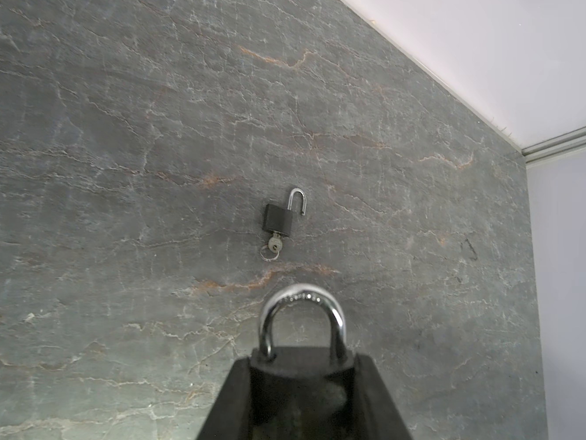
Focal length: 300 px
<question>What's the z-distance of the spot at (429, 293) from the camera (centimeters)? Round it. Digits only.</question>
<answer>45</answer>
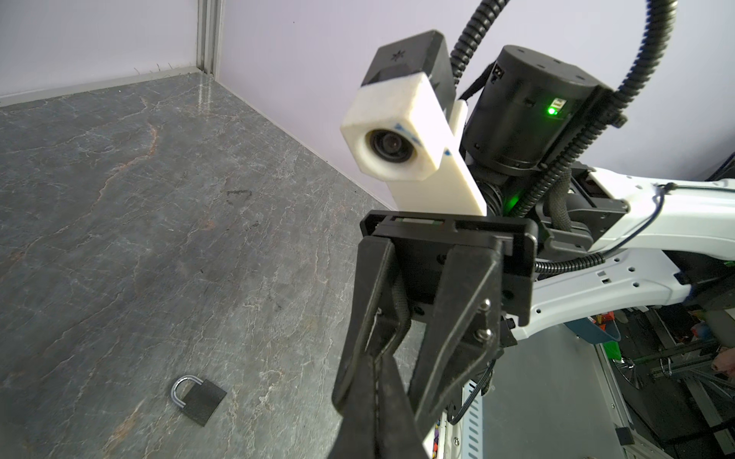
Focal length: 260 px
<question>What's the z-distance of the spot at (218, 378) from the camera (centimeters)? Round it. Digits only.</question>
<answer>30</answer>
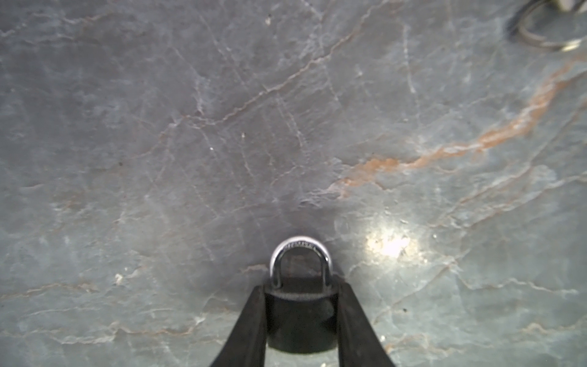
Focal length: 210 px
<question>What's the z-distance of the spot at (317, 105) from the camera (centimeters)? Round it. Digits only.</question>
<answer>8</answer>
